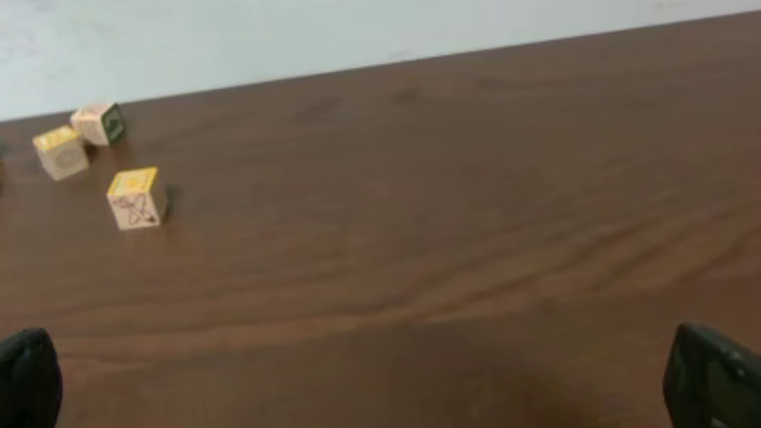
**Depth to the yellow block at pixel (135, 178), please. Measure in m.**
about 0.424 m

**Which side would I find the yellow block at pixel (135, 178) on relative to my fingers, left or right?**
left

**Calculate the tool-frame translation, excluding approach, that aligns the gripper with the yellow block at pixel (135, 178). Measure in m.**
0.150 m left / 0.120 m down

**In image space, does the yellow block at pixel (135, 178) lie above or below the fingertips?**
above

